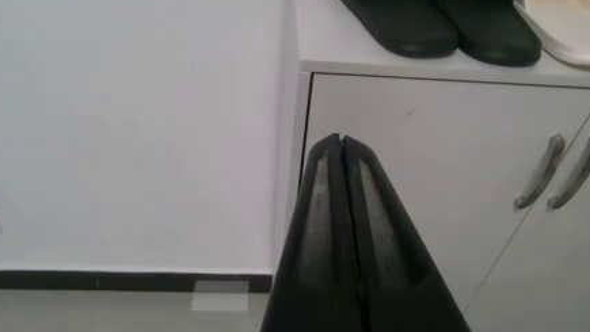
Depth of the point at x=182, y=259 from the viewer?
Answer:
79.5 centimeters
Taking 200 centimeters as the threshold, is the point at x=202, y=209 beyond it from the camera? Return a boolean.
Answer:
false
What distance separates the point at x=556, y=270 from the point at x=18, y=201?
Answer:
74.0 centimeters
